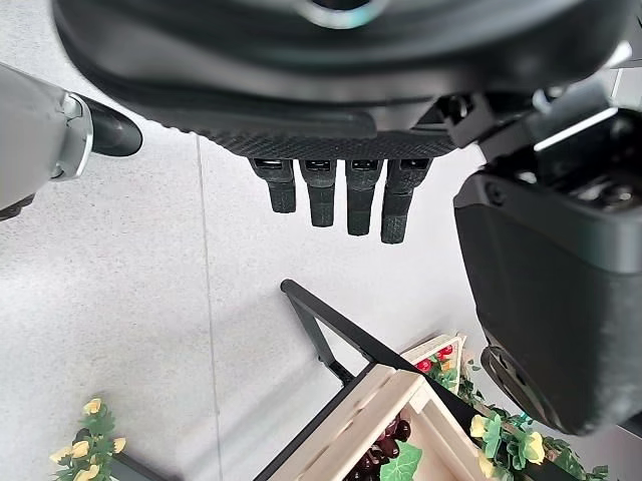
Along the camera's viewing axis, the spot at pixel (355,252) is 32 in out.
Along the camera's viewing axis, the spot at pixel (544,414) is 3 in out.
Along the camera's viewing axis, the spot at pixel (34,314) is 18 in out.
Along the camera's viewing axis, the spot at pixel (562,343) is 3 in out.
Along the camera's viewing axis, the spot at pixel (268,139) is 3 in out.
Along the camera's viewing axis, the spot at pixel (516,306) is 3 in out.
